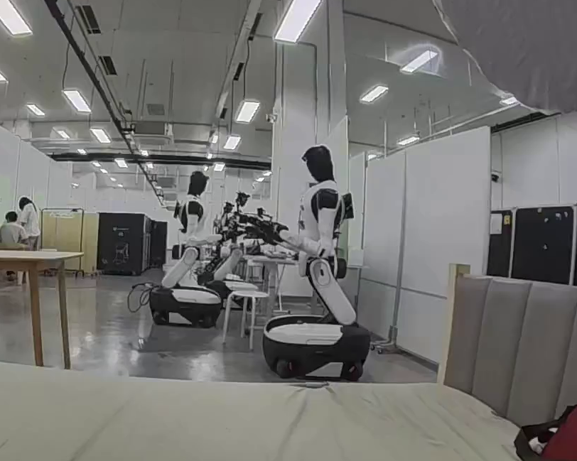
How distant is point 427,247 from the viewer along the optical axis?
315.8 cm

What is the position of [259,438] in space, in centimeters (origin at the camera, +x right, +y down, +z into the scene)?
(-4.6, 40.8, 72.3)

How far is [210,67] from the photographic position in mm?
7817

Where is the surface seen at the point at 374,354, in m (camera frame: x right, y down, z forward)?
(0.759, 1.018, 3.297)

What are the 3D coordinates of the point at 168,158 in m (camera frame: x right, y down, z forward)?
(-2.317, -1.458, 7.660)

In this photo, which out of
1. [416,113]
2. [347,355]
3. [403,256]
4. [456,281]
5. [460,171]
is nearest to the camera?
[456,281]

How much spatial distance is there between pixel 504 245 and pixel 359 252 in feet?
6.066

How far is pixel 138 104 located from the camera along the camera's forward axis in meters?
8.077

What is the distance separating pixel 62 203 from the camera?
691.2 centimetres

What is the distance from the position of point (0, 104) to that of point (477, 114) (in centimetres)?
1000.6

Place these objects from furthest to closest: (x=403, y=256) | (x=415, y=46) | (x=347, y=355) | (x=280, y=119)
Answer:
1. (x=415, y=46)
2. (x=280, y=119)
3. (x=403, y=256)
4. (x=347, y=355)

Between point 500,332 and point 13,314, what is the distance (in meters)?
4.512

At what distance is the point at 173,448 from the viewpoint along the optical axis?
63.5 cm

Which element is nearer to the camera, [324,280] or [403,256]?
[324,280]

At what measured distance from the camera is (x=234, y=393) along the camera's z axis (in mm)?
979

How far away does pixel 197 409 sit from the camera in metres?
0.837

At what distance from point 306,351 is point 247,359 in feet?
2.086

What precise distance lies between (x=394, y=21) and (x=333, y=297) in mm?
5988

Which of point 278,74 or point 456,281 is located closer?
point 456,281

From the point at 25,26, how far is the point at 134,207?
13.990ft

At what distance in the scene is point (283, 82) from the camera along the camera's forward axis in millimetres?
6222

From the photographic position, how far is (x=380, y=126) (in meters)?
8.515

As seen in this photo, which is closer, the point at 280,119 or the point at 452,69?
the point at 280,119
